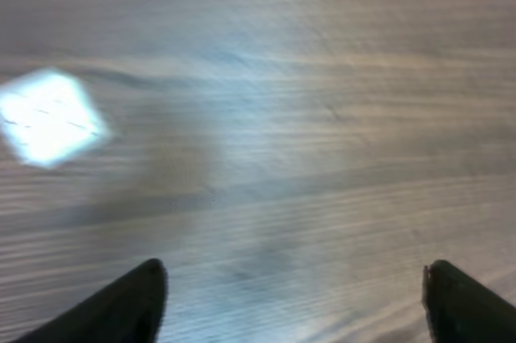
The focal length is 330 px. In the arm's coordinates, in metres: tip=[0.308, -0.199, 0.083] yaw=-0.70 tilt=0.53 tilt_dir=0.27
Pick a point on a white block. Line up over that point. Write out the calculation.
White block: at (41, 111)
Going straight down, the gripper lands at: (239, 217)
Error right in the picture ≈ -0.083 m
Error up in the picture ≈ 0.052 m
Picture right, in the arm's axes = (cos(yaw), sin(yaw)) = (cos(-0.70), sin(-0.70)) = (0.765, -0.644)
Picture up, in the arm's axes = (-sin(yaw), cos(yaw)) = (0.644, 0.765)
Move = error right × picture right + error up × picture up = -0.083 × (0.765, -0.644) + 0.052 × (0.644, 0.765) = (-0.030, 0.093) m
Target = tip + move = (0.308, -0.199) + (-0.030, 0.093) = (0.278, -0.106) m
Distance to move = √((-0.030)² + 0.093²) = 0.098 m
Lined up before moving (within 0.02 m)? 0.098 ≥ 0.02, so no
